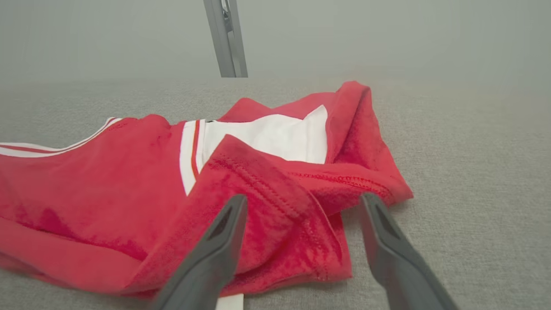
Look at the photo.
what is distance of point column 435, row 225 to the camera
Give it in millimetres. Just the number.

167

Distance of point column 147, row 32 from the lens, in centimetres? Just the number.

72.8

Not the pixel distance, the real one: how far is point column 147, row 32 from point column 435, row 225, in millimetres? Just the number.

780

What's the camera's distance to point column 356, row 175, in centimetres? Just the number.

15.2

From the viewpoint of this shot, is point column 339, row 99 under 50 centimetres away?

yes

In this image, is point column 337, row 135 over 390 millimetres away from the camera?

no

